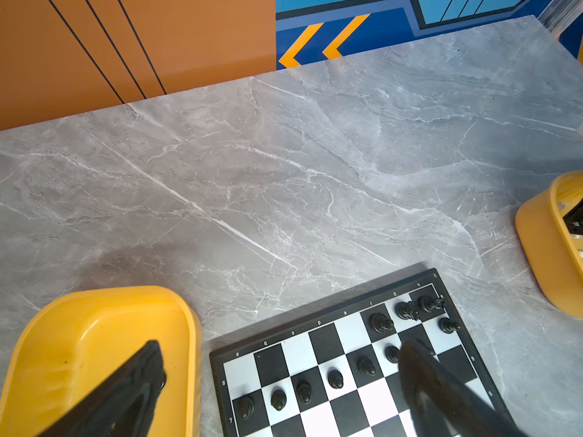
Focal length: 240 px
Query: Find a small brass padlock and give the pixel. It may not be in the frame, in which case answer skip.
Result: skip
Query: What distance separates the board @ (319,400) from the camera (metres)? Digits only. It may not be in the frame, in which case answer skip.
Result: 0.256
